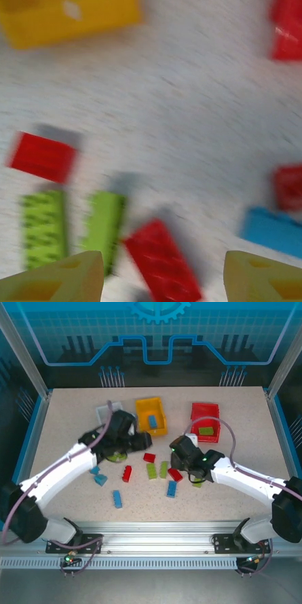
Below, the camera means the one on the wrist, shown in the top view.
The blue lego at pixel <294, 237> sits 11.4 cm from the gripper's fingertips.
